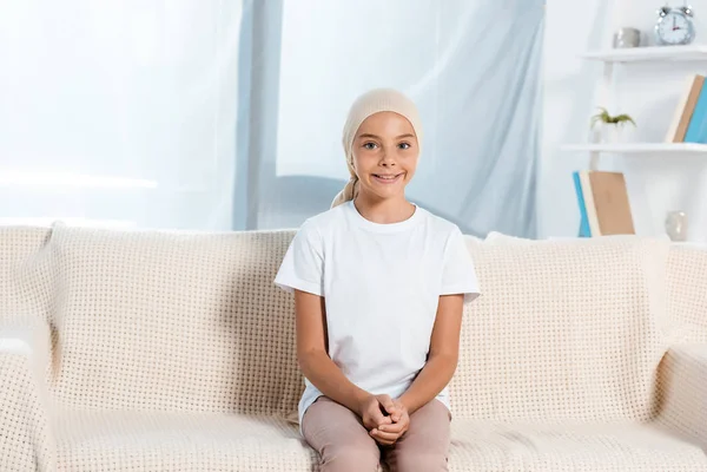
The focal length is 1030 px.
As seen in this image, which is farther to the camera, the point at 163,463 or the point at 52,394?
the point at 52,394

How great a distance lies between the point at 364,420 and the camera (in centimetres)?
165

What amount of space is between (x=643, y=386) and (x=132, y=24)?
1913 millimetres

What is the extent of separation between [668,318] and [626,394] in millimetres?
204

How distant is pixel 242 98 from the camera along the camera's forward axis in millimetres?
3330

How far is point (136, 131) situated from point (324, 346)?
1.58 m

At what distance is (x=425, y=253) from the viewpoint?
1.85m

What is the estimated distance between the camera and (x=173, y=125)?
3.24 m

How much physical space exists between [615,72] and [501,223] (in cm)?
67

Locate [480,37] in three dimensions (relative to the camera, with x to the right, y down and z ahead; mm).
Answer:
(454, -711, 3701)

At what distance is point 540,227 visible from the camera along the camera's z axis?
12.7 ft

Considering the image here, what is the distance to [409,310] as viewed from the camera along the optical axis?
1.81 meters

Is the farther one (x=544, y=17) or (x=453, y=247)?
(x=544, y=17)

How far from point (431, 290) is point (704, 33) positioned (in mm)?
2089

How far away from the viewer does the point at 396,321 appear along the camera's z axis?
1800 mm

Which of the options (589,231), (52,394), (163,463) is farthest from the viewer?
(589,231)

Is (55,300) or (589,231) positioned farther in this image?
(589,231)

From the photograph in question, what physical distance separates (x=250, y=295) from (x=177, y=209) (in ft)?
4.23

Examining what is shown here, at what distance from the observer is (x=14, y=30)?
3.04 m

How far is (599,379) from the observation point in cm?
207

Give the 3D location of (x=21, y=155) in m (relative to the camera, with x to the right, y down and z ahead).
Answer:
(-0.98, -0.24, 3.06)

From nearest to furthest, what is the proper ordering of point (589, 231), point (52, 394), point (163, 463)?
point (163, 463) → point (52, 394) → point (589, 231)

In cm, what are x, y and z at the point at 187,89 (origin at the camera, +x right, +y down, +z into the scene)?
(-52, -46, 325)
